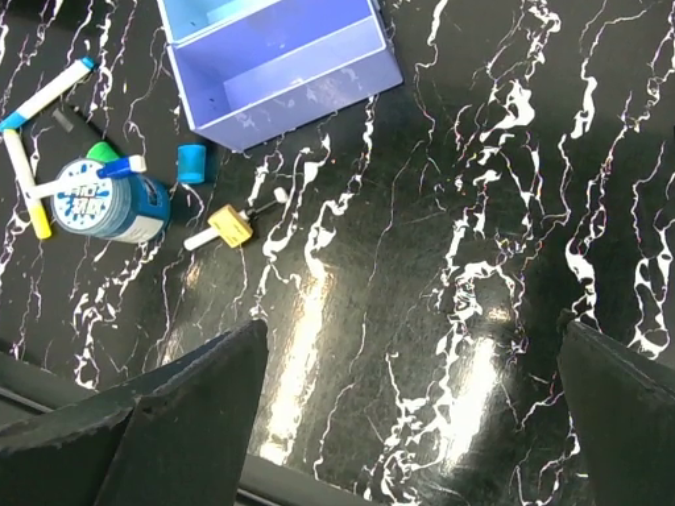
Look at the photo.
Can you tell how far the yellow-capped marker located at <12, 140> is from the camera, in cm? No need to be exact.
~53 centimetres
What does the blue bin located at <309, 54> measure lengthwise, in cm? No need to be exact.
~18 centimetres
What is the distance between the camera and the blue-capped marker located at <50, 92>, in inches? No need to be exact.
~20 inches
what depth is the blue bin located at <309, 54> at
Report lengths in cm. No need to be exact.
~47 centimetres
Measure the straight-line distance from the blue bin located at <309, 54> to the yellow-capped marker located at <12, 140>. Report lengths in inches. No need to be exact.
~13 inches
